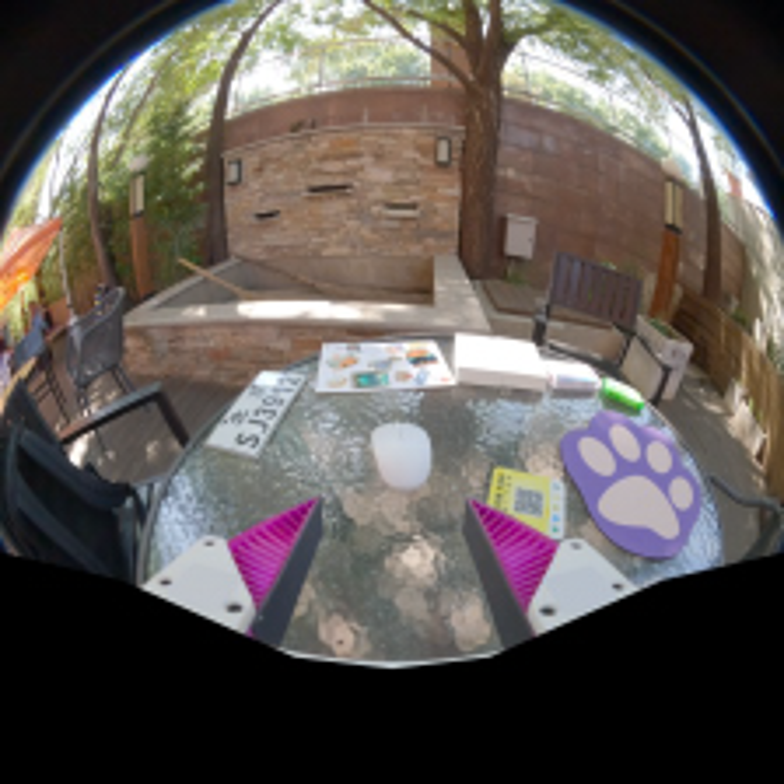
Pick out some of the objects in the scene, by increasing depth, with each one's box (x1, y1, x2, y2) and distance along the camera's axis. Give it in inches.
1. yellow QR code card: [486, 469, 567, 539]; 11.3 in
2. white computer mouse: [371, 424, 430, 490]; 12.3 in
3. green object: [602, 378, 644, 413]; 17.0 in
4. white box: [455, 332, 550, 392]; 18.5 in
5. brown wooden chair: [532, 252, 672, 406]; 44.8 in
6. grey electrical box: [504, 214, 536, 259]; 104.3 in

